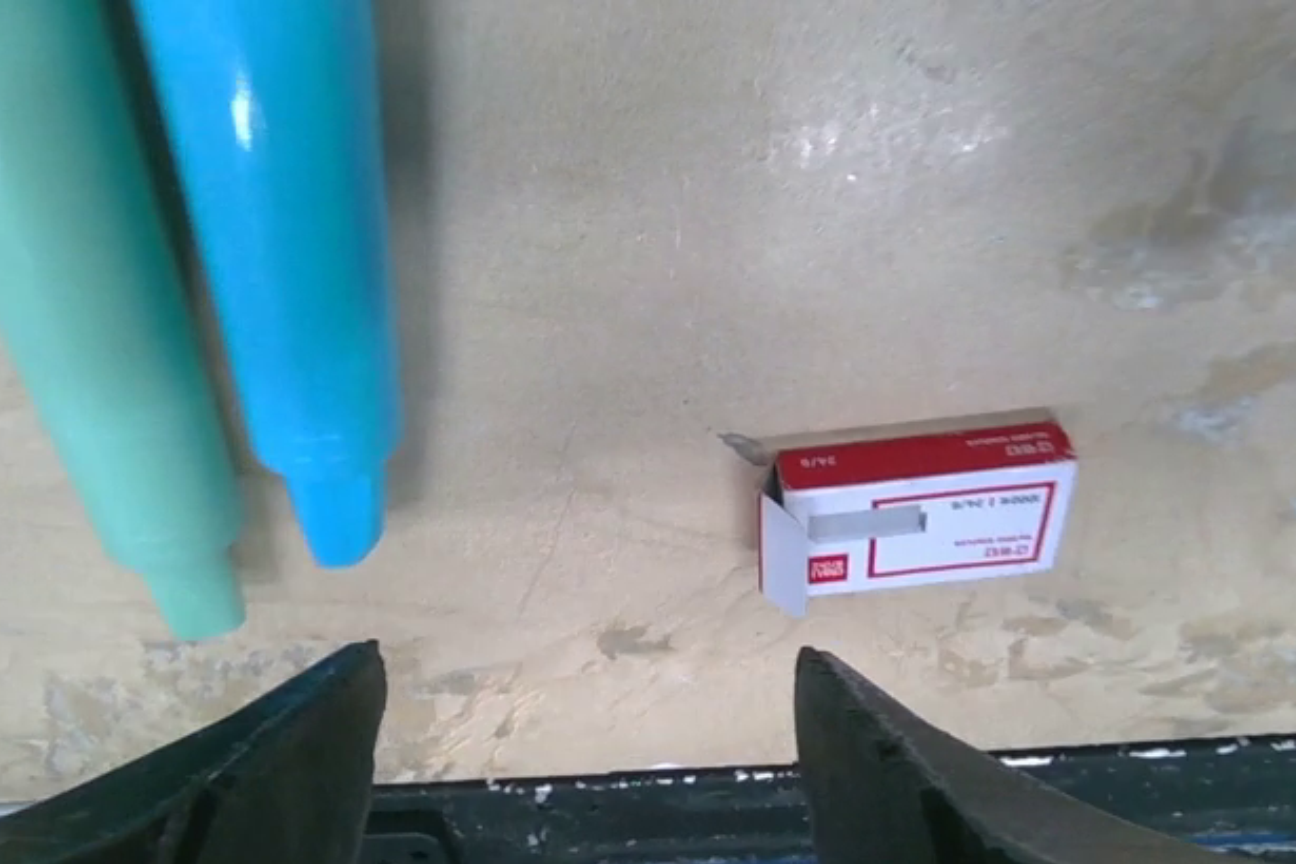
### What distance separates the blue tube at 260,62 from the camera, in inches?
5.1

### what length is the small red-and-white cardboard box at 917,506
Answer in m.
0.074

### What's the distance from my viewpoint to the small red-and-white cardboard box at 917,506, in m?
0.214

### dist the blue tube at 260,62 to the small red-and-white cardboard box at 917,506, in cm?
16.0

